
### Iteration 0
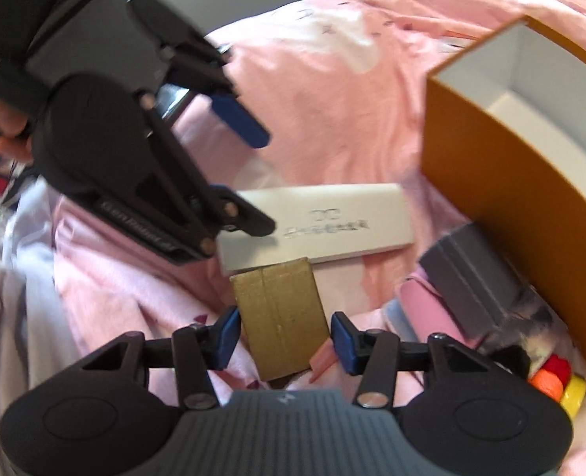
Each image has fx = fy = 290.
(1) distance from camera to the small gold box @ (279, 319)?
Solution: about 0.138 m
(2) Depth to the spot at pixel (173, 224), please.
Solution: about 0.109 m

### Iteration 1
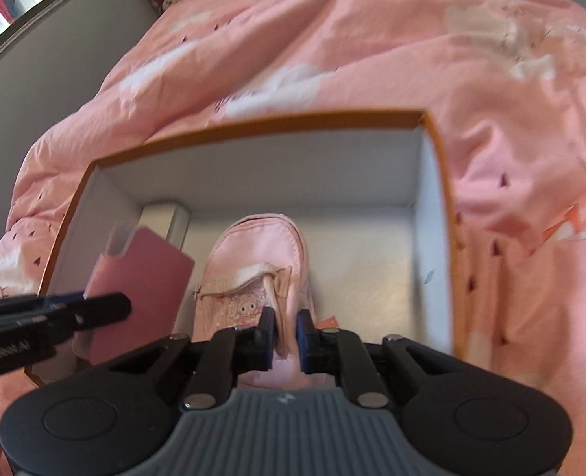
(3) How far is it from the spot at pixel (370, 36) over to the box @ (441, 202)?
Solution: about 0.264 m
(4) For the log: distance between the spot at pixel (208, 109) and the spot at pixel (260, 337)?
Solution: about 0.354 m
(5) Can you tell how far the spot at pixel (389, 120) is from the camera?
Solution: about 0.172 m
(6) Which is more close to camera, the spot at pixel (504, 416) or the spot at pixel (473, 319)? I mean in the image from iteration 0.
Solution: the spot at pixel (504, 416)
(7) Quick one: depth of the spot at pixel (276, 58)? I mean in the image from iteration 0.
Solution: about 0.253 m
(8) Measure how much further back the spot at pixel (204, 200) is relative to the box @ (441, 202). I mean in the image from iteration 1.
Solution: about 0.143 m
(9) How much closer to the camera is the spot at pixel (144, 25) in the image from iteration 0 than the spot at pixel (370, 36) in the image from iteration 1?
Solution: 0.177 m
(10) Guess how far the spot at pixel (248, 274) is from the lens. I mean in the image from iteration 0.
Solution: about 0.145 m
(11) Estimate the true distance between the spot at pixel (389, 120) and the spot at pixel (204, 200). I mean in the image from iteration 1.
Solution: about 0.195 m
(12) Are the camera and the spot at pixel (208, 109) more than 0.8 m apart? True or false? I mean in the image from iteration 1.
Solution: false
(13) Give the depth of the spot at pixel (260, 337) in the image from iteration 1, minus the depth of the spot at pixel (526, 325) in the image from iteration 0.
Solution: -0.081 m
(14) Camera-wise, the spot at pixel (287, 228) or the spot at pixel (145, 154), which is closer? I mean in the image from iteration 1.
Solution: the spot at pixel (287, 228)
